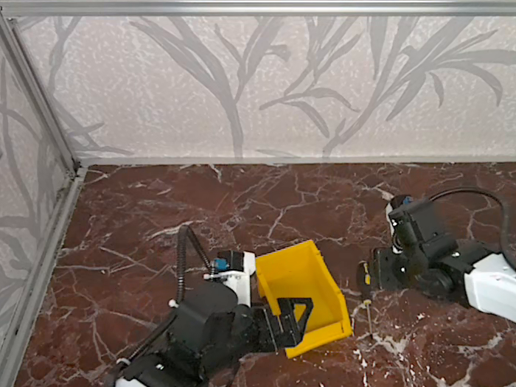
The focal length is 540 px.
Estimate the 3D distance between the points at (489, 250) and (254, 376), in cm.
46.3
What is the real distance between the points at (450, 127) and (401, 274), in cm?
53.3
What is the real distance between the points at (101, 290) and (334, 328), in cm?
44.9
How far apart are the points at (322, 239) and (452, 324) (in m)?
0.302
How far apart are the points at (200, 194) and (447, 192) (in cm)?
56.7
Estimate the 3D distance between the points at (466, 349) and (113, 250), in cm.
69.4
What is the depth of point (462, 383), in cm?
91.2
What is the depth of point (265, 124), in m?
1.206
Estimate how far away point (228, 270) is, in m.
0.743
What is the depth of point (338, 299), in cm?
92.6
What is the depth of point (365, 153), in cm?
127.0
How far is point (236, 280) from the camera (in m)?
0.756
